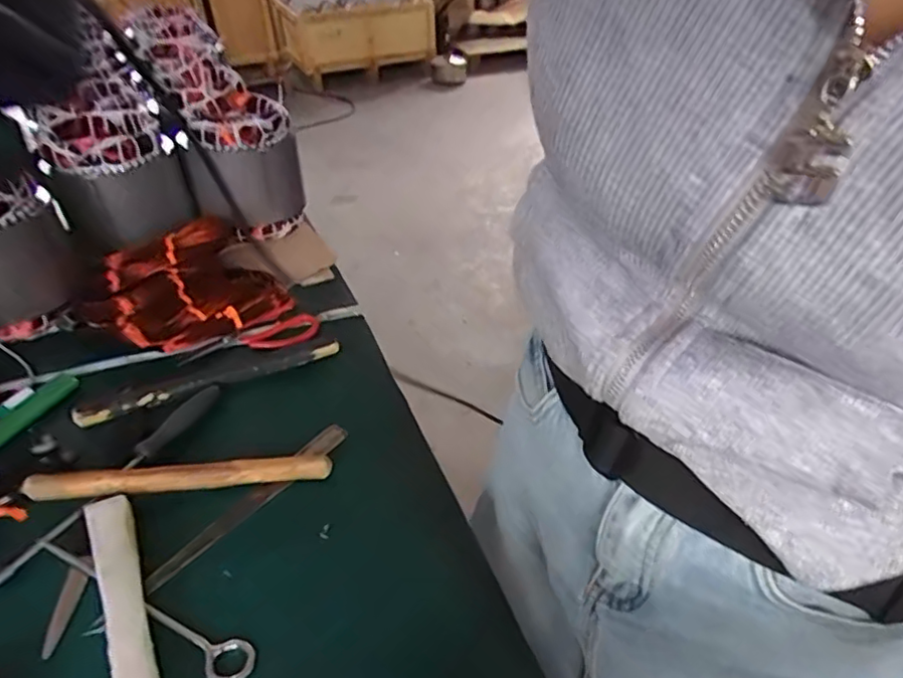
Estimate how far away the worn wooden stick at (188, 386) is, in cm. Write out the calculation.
Endpoints: (70, 418), (337, 340)
Actual size ≈ 29.3 cm
Size in pixels = sqrt((337 - 70)^2 + (418 - 340)^2) = 278 px
Focal length ≈ 630 px
Distance from the camera = focal length * actual size / size in pixels = 630 * 29.3 / 278 = 66.4 cm
